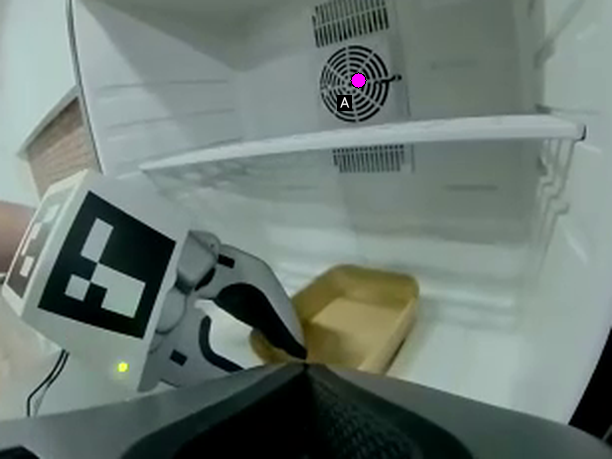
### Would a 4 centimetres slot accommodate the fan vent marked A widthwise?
Nope.

